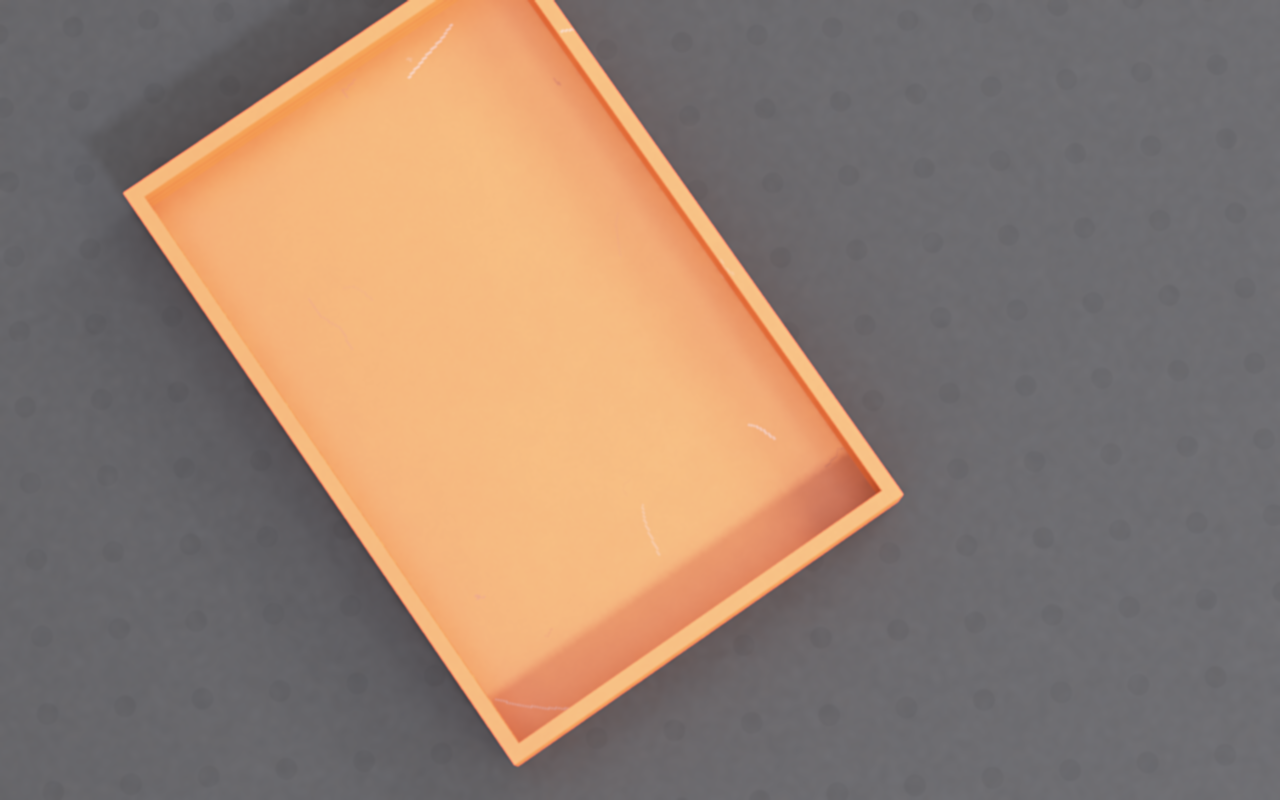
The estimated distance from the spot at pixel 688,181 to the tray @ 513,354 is 3.8 cm.
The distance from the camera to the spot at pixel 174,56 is 48.6 cm.
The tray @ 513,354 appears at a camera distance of 47.7 cm.
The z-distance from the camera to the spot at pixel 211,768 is 47.2 cm.
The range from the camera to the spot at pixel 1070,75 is 48.5 cm.
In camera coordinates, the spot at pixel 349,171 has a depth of 48.1 cm.
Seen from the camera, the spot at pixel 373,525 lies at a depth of 47.3 cm.
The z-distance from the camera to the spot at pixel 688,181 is 48.3 cm.
